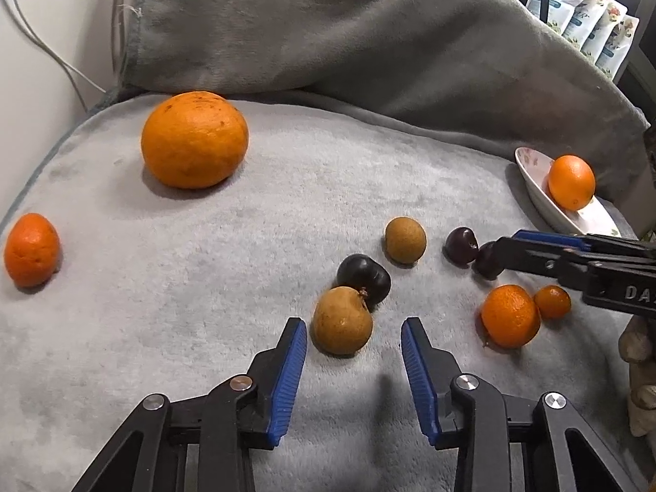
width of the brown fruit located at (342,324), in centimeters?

2.6 cm

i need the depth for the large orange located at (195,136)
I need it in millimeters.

143 mm

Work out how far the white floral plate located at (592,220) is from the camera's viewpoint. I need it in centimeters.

30.3 cm

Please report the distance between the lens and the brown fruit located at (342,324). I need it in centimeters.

12.0 cm

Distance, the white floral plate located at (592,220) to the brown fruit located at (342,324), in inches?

14.7 in

